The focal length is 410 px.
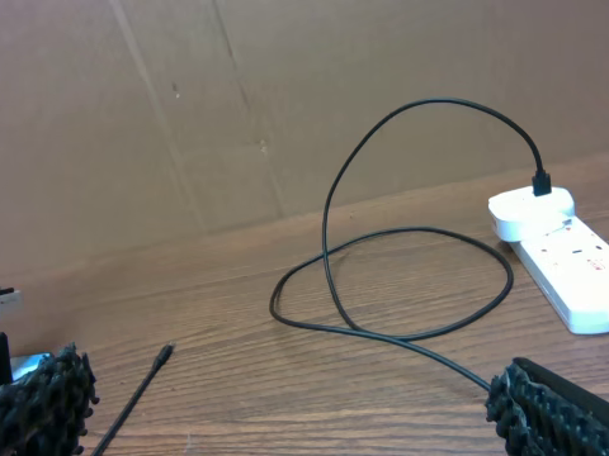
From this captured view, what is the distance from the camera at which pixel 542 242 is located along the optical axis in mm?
369

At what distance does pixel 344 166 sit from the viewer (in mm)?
553

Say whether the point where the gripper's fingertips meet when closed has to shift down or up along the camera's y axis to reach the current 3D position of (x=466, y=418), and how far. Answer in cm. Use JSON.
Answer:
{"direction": "down", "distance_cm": 9.2}

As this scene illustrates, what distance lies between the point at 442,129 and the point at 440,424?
16.24 inches

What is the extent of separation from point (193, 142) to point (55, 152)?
242mm

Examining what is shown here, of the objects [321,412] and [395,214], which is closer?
[321,412]

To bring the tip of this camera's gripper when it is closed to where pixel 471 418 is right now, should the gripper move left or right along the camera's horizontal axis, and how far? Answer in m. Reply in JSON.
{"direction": "right", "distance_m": 0.110}

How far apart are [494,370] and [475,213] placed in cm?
24.6

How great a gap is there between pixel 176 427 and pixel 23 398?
0.302 metres

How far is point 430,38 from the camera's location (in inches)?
20.62

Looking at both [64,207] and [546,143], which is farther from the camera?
[64,207]

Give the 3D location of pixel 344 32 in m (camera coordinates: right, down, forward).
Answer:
(0.052, -0.256, 0.535)

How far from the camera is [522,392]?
8.8 cm

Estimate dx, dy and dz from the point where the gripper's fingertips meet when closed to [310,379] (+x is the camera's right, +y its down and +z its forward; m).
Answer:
(0.005, 0.091, 0.246)

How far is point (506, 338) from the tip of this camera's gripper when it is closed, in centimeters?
27.9

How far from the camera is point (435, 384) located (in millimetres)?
301

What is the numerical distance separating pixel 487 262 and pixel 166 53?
50.1 centimetres

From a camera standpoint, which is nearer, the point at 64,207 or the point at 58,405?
the point at 58,405

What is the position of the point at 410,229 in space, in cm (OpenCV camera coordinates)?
(13.1, 0.2, 51.0)

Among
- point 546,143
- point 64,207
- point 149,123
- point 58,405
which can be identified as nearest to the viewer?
point 58,405

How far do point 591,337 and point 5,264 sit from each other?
929 mm

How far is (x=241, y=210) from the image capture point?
0.668 m

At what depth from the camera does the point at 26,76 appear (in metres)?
0.623

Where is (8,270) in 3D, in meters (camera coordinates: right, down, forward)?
(-0.577, 0.083, 0.797)

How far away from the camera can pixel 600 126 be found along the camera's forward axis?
53.9 centimetres

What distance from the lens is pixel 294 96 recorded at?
58.0 centimetres

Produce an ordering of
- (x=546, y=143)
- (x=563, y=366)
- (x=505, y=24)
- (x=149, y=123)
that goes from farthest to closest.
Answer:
(x=149, y=123), (x=546, y=143), (x=505, y=24), (x=563, y=366)
